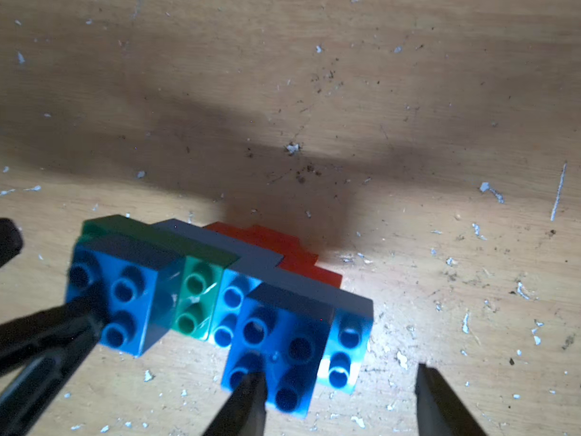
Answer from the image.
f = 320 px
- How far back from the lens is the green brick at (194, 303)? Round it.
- That's 13 centimetres.
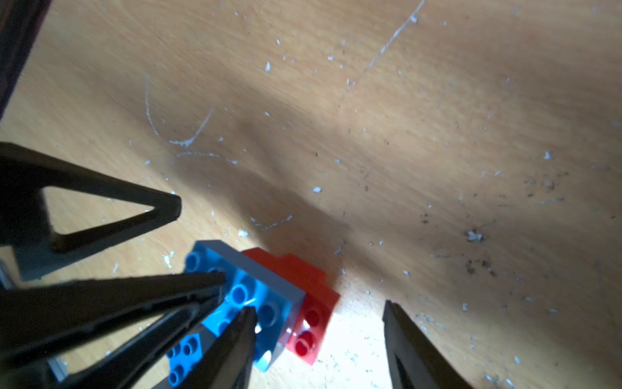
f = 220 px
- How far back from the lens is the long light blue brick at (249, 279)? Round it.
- That's 10 centimetres.
